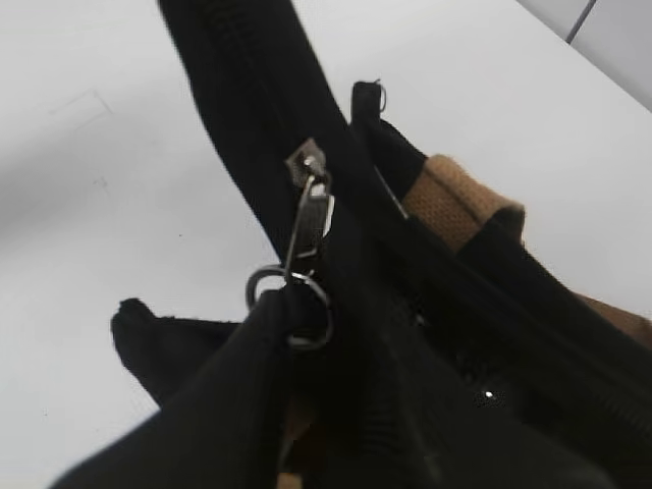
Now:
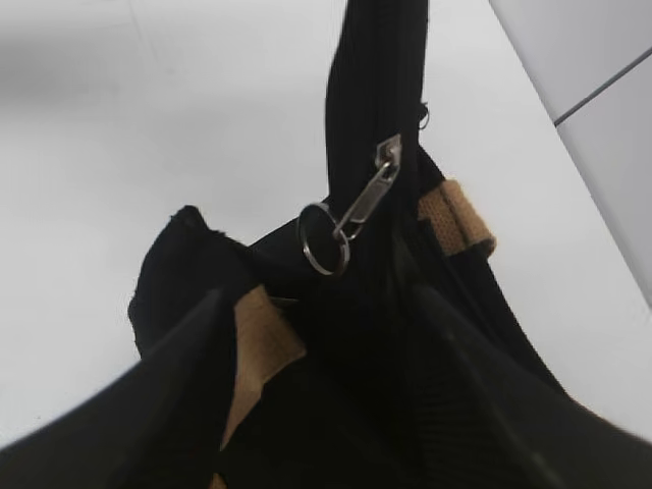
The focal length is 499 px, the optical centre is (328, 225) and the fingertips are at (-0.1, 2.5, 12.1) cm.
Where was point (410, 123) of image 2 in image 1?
[327, 118]
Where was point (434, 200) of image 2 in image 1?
[425, 185]
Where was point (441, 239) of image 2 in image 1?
[450, 226]
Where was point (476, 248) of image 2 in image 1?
[492, 223]
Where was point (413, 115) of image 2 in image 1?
[325, 107]
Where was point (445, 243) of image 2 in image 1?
[457, 229]
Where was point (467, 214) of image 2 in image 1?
[466, 188]
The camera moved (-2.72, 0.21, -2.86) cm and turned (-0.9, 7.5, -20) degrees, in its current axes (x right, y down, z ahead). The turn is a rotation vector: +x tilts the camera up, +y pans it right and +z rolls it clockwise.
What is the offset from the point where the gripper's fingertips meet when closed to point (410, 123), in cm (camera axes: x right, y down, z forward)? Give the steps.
Match in image 1: (327, 118)
Lens distortion: small
Corrected for the turn = (327, 118) rotated by (0.9, -7.5, 20) degrees = (301, 104)
Disparity in x = 301 − 410 = -109 px
Pixels from centre = 301 − 328 = -27 px
Depth = (focal length × move right − pixels from centre × move ahead) ÷ disparity = (499 × (-2.72) − (-27) × (-2.86)) ÷ (-109) = (-1357.28 − 77.22) ÷ (-109) = -1434.5 ÷ (-109) = 13.2 cm
Right of the camera = (x − centre x) × depth ÷ focal length = (410 − 328) × 13.2 ÷ 499 = 2.2 cm
Down from the camera = (y − centre y) × depth ÷ focal length = (123 − 225) × 13.2 ÷ 499 = -2.7 cm
From the fingertips = (right, down, depth) − fingertips = (2.2, -2.7, 13.2) − (-0.1, 2.5, 12.1) = (2.3, -5.2, 1.1) cm
Between the fingers? no
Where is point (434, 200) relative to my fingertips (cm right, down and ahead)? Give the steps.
Match in image 1: (425, 185)
Lens distortion: small
Corrected for the turn = (425, 185) rotated by (0.9, -7.5, 20) degrees = (369, 202)
Disparity in x = 369 − 434 = -65 px
Pixels from centre = 369 − 328 = 41 px
Depth = (focal length × move right − pixels from centre × move ahead) ÷ disparity = (499 × (-2.72) − 41 × (-2.86)) ÷ (-65) = (-1357.28 − (-117.26)) ÷ (-65) = -1240.02 ÷ (-65) = 19.1 cm
Right of the camera = (x − centre x) × depth ÷ focal length = (434 − 328) × 19.1 ÷ 499 = 4.1 cm
Down from the camera = (y − centre y) × depth ÷ focal length = (200 − 225) × 19.1 ÷ 499 = -1.0 cm
From the fingertips = (right, down, depth) − fingertips = (4.1, -1.0, 19.1) − (-0.1, 2.5, 12.1) = (4.2, -3.5, 7.0) cm
Between the fingers? no
